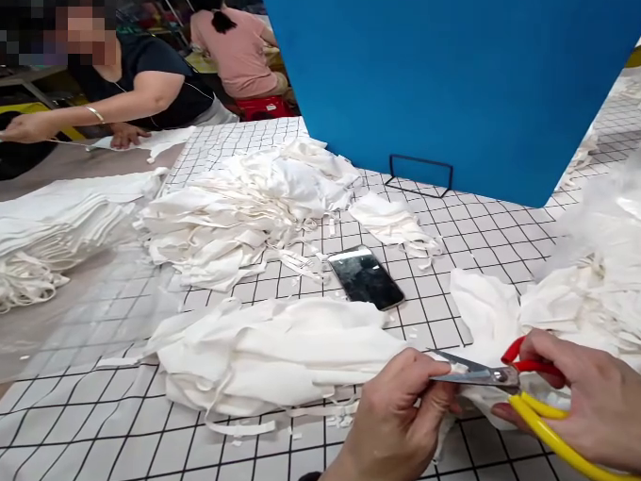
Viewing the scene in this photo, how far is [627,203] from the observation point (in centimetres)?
39.2

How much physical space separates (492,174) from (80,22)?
1.21 m

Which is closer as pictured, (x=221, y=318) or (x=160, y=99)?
(x=221, y=318)

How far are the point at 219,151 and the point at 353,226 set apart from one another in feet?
1.96

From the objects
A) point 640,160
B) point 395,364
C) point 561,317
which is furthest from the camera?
point 640,160

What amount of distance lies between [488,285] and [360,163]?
19.47 inches

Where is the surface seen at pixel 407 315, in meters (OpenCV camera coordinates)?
(0.133, 0.150, 0.449)

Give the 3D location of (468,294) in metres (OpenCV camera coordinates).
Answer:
(0.219, 0.108, 0.416)

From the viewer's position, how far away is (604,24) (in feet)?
0.76

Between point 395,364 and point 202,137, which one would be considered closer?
point 395,364

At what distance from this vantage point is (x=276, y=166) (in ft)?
2.12

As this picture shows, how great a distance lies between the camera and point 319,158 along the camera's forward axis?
709 millimetres

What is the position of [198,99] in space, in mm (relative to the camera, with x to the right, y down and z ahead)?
(-428, -682, 1134)

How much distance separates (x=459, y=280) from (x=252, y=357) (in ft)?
1.04

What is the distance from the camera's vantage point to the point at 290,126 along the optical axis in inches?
38.78

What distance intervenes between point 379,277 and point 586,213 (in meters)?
0.35

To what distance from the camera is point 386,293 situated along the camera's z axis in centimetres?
47.6

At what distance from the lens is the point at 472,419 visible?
34.4cm

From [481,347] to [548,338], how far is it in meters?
0.17

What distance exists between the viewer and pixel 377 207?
61.5 centimetres

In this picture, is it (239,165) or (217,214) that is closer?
(217,214)

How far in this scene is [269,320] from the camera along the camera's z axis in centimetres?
49.6

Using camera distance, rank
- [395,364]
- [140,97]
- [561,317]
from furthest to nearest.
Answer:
1. [140,97]
2. [561,317]
3. [395,364]
